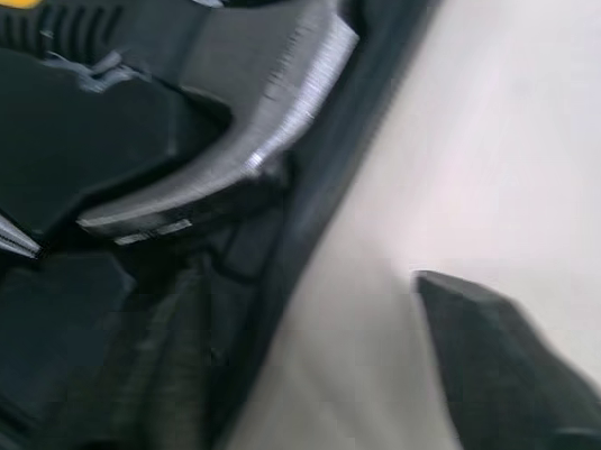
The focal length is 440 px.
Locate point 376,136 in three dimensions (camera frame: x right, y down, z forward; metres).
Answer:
(0.020, -0.023, 0.116)

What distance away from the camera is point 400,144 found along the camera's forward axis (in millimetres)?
115

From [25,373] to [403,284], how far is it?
0.302 ft

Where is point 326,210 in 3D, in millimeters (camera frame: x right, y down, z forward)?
(6, -3, 99)

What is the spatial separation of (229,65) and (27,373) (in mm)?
86

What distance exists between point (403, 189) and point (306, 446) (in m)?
0.066

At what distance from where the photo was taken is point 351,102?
9.9cm

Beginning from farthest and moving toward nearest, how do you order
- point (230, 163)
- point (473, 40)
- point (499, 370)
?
point (473, 40) → point (230, 163) → point (499, 370)

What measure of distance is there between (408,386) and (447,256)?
0.104 feet

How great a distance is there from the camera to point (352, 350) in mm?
103

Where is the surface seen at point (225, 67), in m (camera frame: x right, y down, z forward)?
(-0.017, -0.036, 0.101)

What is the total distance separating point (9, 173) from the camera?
0.354 ft

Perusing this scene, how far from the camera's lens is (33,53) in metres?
0.117

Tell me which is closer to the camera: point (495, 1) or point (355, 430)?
point (355, 430)

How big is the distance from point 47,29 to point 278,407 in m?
0.113

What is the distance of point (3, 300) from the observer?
0.345 ft

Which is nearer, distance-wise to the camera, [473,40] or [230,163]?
[230,163]

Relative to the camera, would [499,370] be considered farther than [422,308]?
No

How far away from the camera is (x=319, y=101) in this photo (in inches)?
3.79

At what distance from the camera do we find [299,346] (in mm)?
104

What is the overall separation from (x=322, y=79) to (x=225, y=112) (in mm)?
23

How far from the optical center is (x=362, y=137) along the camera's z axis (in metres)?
0.099

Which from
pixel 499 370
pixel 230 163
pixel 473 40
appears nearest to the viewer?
pixel 499 370
